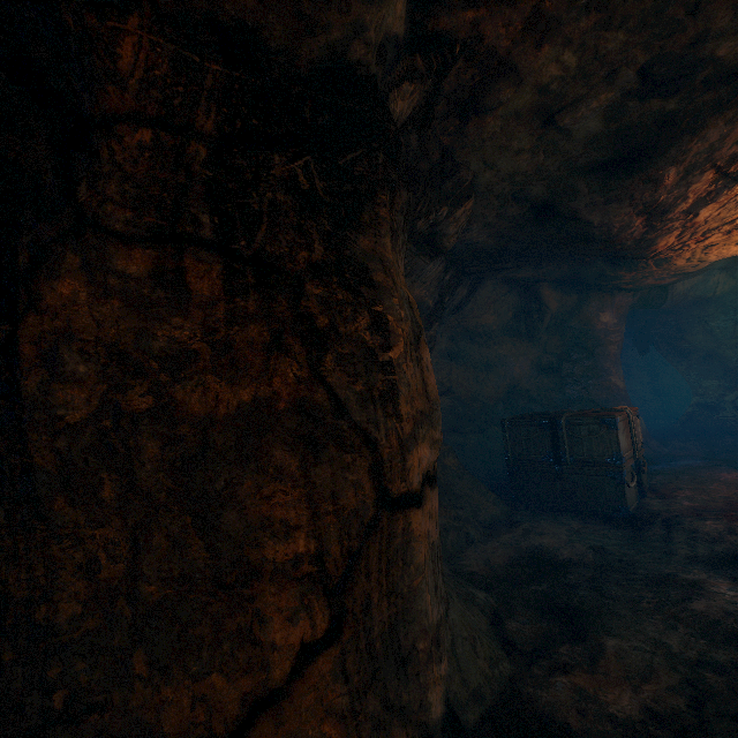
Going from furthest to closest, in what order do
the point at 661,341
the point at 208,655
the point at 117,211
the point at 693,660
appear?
the point at 661,341 > the point at 693,660 > the point at 117,211 > the point at 208,655

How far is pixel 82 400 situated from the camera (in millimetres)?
2070

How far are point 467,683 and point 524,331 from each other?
32.6 feet

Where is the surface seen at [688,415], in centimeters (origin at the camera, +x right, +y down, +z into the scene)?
(1259, 184, 1452)

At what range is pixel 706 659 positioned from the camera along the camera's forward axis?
2.91 meters

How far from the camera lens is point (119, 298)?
2.07 meters

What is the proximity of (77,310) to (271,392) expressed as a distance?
1.20 meters

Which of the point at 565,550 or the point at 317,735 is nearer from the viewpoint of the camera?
the point at 317,735

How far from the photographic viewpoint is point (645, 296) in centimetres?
1112

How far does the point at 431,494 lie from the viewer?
106 inches

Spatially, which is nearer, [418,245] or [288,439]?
[288,439]

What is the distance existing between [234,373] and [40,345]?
3.56ft

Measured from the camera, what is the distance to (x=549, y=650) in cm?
310

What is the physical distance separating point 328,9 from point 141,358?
2.23 m

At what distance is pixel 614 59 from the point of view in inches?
133

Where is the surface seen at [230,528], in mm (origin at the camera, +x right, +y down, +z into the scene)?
(-735, 844, 1951)

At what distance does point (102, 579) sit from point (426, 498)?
1.96 m

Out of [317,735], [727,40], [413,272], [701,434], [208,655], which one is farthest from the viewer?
[701,434]

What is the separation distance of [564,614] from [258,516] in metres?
3.54

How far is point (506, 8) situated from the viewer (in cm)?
284

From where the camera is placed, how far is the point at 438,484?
6586mm

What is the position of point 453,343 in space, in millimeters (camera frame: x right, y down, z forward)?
(2462, -754, 10719)

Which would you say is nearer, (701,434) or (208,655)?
(208,655)
